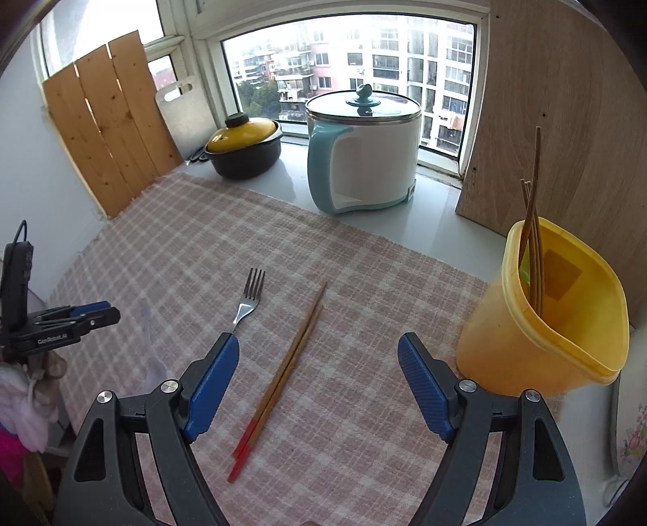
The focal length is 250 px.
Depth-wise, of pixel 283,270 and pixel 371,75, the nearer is pixel 283,270.
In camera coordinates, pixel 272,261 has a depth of 32.6 cm.
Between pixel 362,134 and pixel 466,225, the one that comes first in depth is pixel 362,134.
